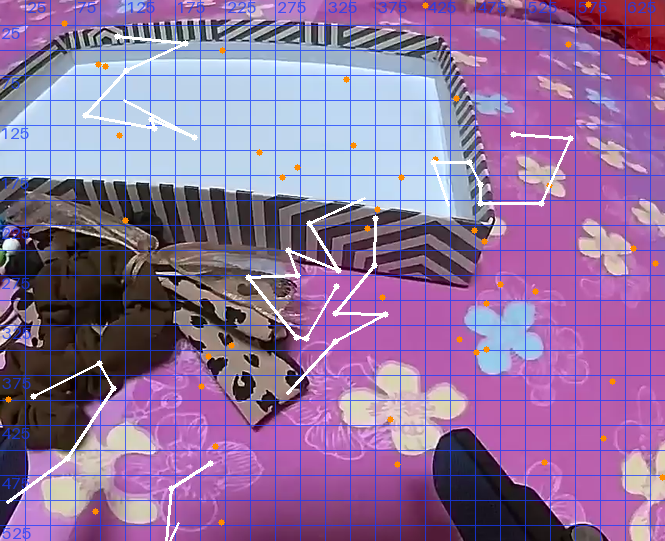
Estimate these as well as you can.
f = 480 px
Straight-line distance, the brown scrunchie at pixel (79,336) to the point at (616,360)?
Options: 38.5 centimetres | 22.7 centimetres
22.7 centimetres
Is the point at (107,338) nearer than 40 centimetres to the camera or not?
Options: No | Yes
Yes
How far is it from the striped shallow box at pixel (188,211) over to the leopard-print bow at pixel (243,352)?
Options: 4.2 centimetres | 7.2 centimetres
7.2 centimetres
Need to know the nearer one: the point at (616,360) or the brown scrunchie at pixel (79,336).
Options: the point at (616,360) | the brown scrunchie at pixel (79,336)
the brown scrunchie at pixel (79,336)
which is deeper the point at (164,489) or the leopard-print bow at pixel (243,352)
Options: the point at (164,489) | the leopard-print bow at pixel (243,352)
the leopard-print bow at pixel (243,352)
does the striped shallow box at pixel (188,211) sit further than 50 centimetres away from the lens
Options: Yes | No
No
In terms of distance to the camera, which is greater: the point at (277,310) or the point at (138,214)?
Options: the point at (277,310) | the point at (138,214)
the point at (138,214)
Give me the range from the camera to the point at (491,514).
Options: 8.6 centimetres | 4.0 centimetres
8.6 centimetres
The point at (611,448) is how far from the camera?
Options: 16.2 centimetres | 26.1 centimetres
16.2 centimetres
